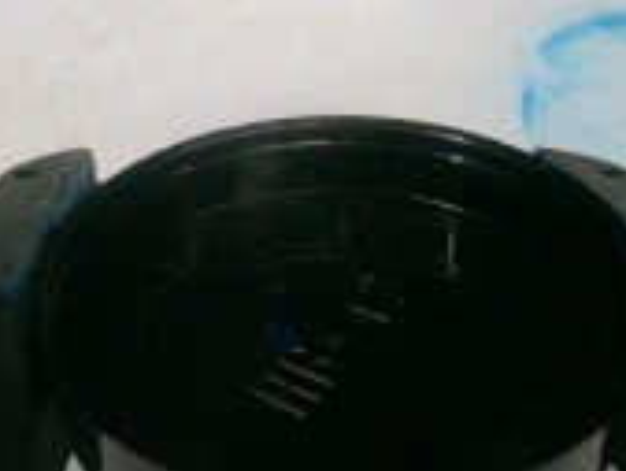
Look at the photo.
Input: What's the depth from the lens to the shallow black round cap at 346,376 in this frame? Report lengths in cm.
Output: 9 centimetres
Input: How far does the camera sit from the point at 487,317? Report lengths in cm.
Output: 10 centimetres
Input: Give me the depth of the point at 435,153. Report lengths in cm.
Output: 10 centimetres
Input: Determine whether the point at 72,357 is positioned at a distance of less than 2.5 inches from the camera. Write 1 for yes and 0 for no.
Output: 0
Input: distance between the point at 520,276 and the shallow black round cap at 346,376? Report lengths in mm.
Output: 24 millimetres
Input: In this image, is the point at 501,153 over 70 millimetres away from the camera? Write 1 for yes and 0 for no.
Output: 1
